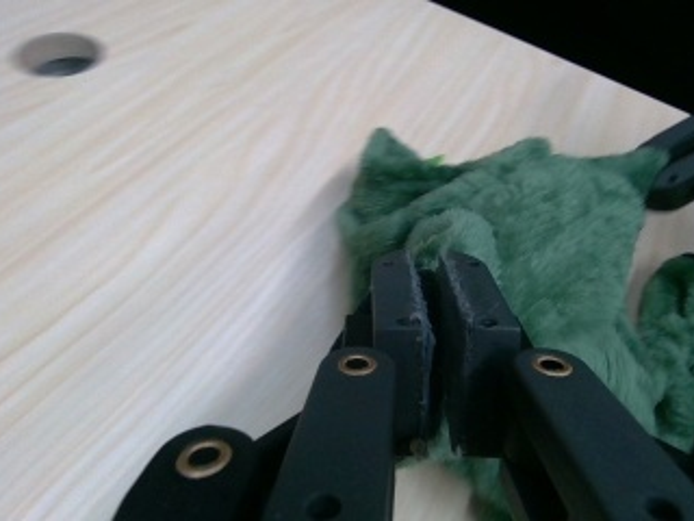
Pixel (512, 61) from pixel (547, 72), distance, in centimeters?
2.9 centimetres.
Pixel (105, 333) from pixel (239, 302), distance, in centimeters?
5.7 centimetres.
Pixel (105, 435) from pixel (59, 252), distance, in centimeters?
9.3 centimetres.
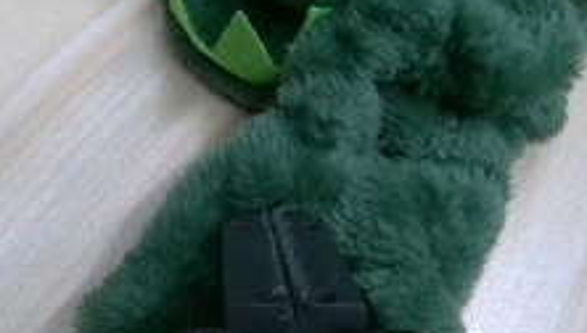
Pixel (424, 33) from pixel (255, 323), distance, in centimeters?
5.9 centimetres.
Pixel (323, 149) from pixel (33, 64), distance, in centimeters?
7.0 centimetres.
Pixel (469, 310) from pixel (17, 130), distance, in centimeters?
10.2 centimetres.
